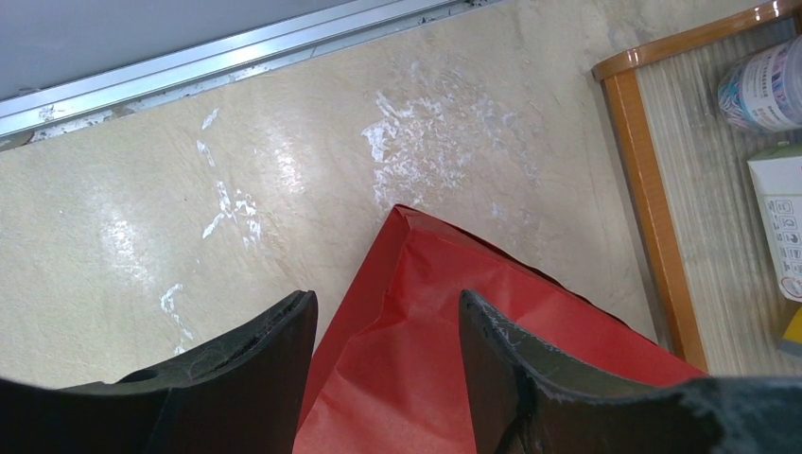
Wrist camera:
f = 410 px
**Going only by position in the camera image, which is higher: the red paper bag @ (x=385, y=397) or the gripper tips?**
the gripper tips

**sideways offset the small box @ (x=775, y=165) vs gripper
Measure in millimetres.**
right 262 mm

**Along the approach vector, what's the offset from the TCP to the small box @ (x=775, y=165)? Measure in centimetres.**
about 14 cm

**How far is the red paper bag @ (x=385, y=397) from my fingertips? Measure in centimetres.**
about 8 cm

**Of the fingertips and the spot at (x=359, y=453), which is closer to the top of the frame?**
the fingertips

